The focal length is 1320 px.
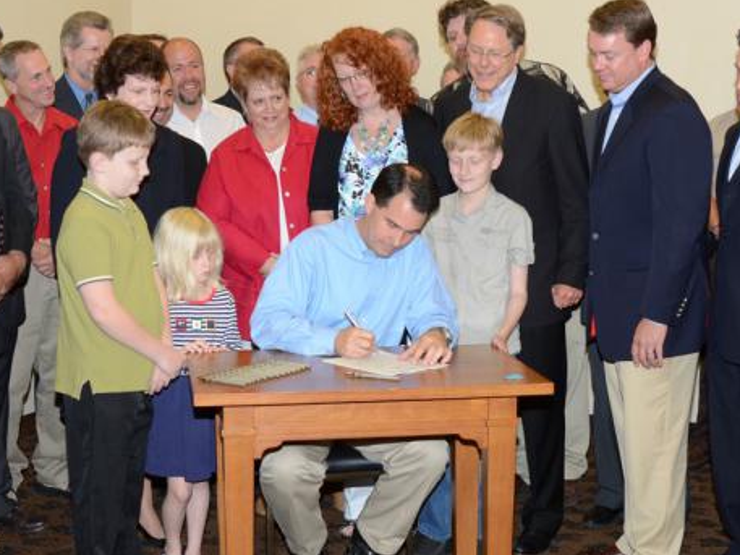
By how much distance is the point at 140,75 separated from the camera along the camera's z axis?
4.71m

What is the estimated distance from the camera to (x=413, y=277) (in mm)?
4447

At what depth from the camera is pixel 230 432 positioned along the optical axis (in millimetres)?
3792

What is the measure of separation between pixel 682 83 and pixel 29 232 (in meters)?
3.97

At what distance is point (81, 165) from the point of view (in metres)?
4.88

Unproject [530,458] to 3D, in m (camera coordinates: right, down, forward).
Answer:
(0.61, 0.69, 4.98)

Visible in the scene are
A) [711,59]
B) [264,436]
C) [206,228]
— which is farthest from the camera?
[711,59]

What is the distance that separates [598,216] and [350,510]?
1429 millimetres

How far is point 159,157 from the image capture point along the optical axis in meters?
5.07

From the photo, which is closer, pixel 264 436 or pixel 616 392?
pixel 264 436

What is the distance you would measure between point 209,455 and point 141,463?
1.08 feet

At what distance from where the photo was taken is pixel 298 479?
425 centimetres

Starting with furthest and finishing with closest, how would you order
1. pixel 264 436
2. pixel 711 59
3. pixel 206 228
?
1. pixel 711 59
2. pixel 206 228
3. pixel 264 436

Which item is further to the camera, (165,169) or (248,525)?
(165,169)

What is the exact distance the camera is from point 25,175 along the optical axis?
212 inches

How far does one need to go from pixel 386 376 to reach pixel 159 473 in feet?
3.56

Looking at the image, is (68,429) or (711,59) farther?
(711,59)

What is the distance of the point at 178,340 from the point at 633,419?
1583mm

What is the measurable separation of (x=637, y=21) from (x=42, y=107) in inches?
108

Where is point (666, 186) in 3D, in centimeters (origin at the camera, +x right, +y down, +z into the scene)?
(99, -30, 435)

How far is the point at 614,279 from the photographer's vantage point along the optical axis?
14.8ft

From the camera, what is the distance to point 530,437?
4.94m

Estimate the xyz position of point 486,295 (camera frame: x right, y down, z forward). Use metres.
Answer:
(0.42, 0.06, 4.68)
